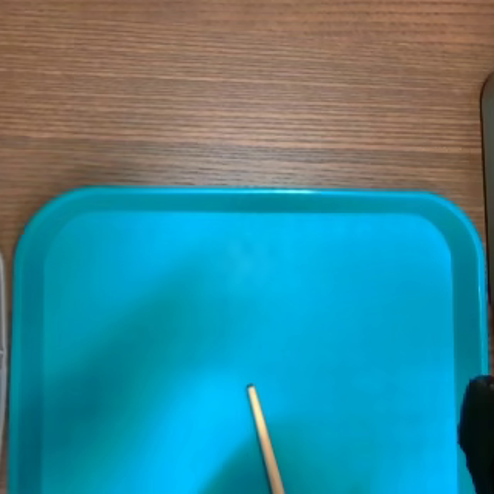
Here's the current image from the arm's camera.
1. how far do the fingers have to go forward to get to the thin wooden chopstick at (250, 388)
roughly 167 millimeters
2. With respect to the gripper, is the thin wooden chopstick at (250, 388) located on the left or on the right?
right
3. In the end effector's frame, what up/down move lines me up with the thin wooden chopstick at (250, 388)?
down by 166 millimeters
